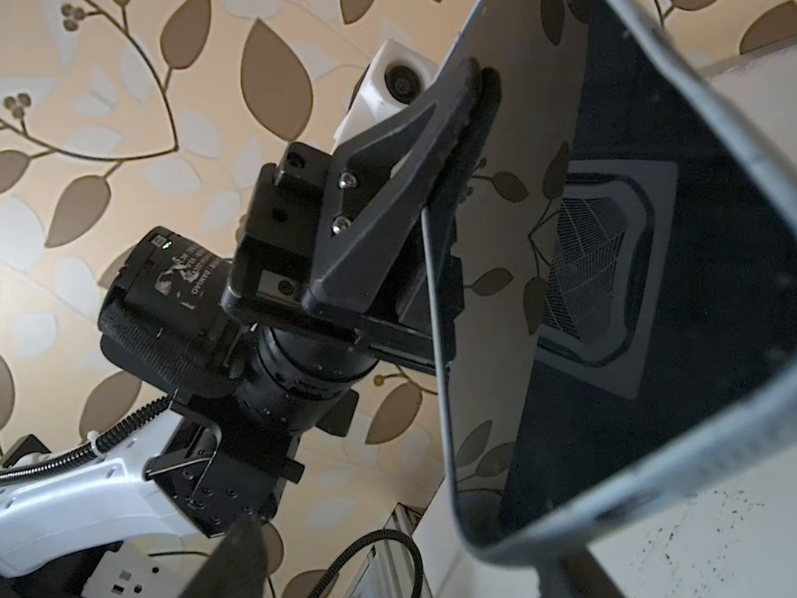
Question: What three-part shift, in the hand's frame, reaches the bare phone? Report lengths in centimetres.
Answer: 3.7 cm to the right; 6.0 cm up; 0.9 cm forward.

